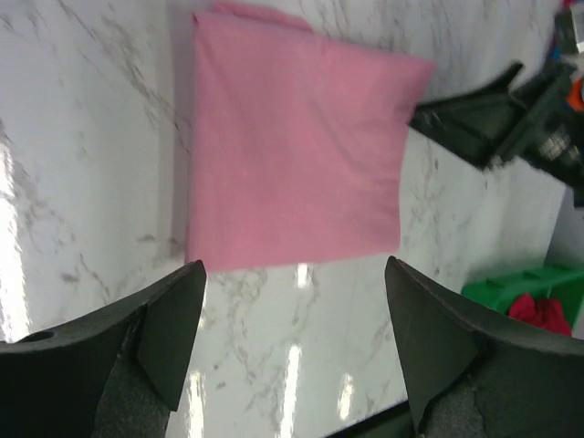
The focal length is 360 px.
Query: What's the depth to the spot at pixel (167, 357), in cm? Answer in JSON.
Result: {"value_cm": 10.4}
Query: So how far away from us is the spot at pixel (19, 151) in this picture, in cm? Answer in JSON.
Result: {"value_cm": 23.5}
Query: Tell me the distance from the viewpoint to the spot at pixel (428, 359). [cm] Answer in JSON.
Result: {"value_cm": 9.9}
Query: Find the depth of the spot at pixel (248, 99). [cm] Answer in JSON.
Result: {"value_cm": 29.1}
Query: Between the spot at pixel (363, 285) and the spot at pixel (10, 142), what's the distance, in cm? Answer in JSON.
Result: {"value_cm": 37.4}
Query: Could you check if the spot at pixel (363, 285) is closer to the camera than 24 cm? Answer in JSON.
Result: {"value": false}
